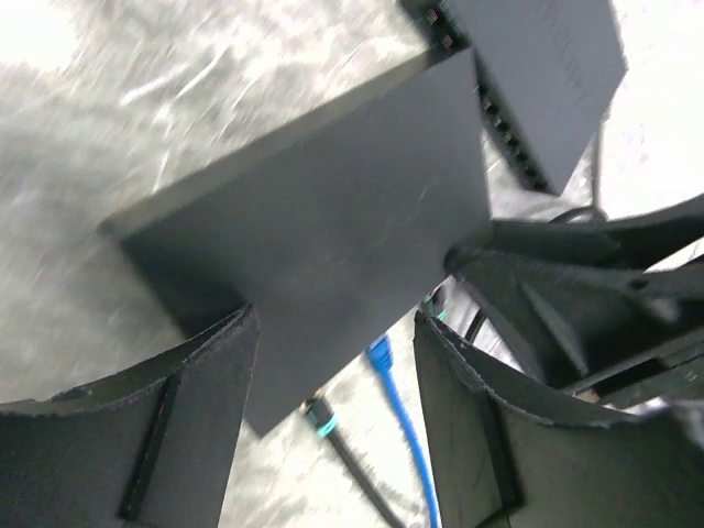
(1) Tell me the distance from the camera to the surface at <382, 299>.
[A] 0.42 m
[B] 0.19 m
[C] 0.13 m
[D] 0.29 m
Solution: B
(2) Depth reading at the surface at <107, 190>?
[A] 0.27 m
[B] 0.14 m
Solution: B
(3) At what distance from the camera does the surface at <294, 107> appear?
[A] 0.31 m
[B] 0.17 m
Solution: B
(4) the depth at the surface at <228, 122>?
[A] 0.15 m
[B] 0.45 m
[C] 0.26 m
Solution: A
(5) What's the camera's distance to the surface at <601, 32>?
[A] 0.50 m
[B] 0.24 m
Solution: B
